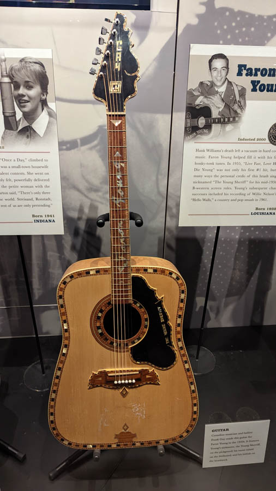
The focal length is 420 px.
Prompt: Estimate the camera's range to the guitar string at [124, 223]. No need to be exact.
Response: 1011 millimetres.

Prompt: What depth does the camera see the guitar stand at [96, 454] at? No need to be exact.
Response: 1063 millimetres.

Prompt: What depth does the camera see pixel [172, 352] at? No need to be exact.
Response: 1035 millimetres.

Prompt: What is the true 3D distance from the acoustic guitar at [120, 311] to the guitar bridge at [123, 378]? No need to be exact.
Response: 169 millimetres.

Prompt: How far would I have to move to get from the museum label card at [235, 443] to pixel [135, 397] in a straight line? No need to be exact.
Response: 261 millimetres.

